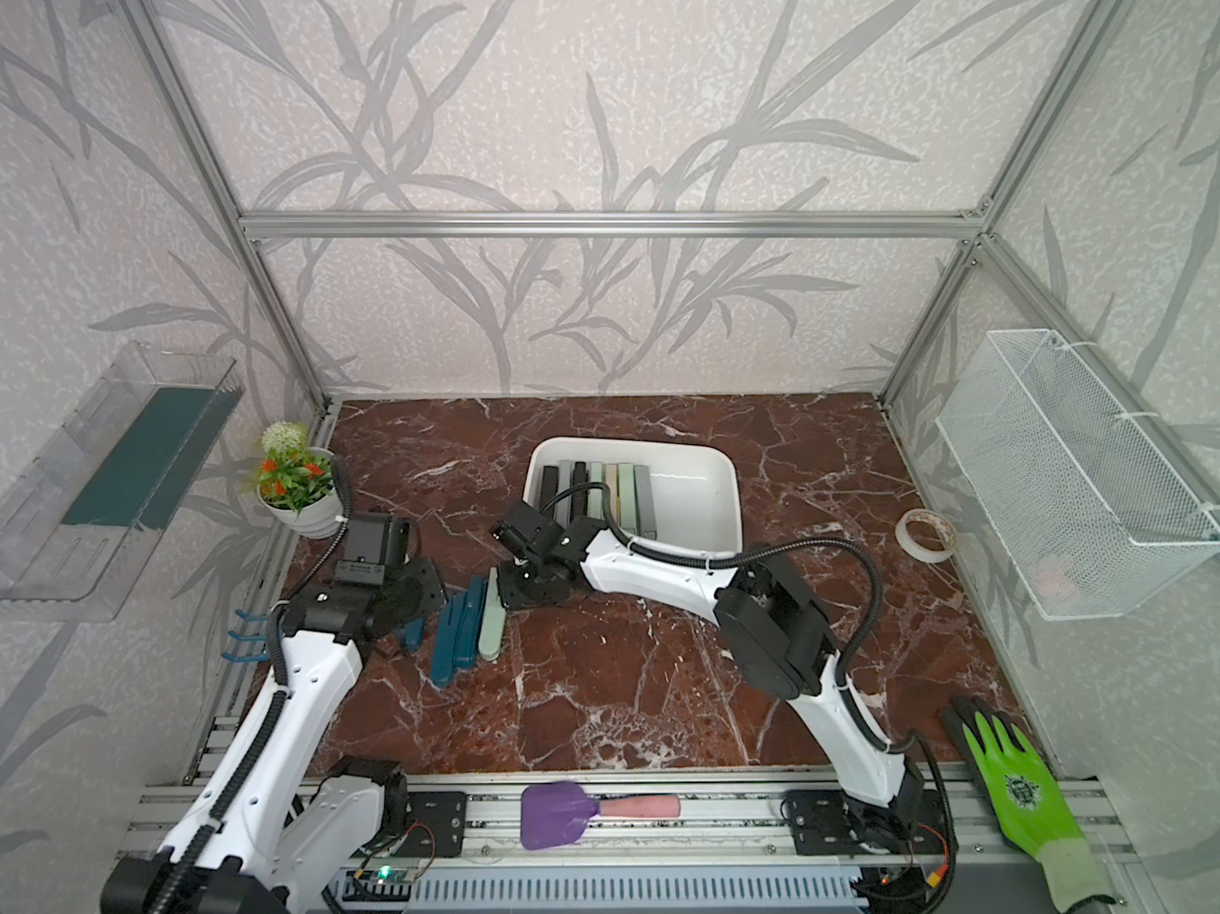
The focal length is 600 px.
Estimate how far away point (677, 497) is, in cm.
104.8
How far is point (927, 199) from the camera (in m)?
0.953
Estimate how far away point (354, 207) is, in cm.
95.4
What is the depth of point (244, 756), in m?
0.439
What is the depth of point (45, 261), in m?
0.641
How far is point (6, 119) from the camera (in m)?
0.597
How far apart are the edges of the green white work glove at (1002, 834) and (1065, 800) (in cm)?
10.1
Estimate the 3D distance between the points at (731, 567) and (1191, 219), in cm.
65.4
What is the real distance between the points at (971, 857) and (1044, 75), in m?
1.026
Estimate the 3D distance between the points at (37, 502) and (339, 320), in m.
0.588
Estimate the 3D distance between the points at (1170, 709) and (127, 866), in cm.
101.9
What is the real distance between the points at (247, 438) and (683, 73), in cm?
88.8
